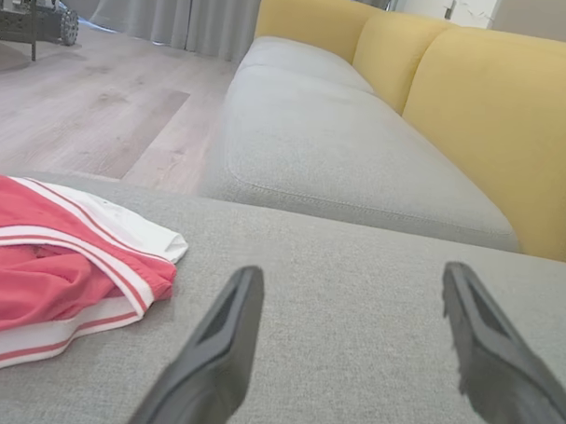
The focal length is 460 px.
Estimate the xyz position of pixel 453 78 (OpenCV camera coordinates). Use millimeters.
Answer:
(493, -389, 1268)

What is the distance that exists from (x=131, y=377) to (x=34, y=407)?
0.05 m

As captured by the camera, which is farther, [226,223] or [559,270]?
[559,270]

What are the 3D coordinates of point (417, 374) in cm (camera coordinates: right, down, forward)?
(9.5, 11.7, 31.6)

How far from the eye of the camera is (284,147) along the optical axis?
0.79 meters

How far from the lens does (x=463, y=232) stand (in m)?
0.74

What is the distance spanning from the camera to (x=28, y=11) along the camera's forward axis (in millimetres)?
2492

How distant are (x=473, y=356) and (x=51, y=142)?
1.61 metres

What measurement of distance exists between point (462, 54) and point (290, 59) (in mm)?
768

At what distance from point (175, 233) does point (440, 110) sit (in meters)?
1.10

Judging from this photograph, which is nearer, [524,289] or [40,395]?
[40,395]

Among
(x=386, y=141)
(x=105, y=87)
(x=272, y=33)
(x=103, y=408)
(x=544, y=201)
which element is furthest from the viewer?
(x=272, y=33)

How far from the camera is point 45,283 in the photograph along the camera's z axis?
0.879ft

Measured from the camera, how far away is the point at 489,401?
2.87 inches

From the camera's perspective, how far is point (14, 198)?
0.34 meters

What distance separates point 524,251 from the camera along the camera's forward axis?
0.80 meters

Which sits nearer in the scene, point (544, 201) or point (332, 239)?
point (332, 239)

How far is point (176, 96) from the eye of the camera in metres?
2.25

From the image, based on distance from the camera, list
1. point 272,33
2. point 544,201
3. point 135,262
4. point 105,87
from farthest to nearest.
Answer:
point 272,33
point 105,87
point 544,201
point 135,262

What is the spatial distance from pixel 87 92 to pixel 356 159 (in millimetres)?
1581

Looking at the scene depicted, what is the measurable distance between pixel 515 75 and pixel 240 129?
0.63 m

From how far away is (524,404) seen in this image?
64mm

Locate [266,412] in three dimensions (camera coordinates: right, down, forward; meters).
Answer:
(-0.010, 0.118, 0.272)
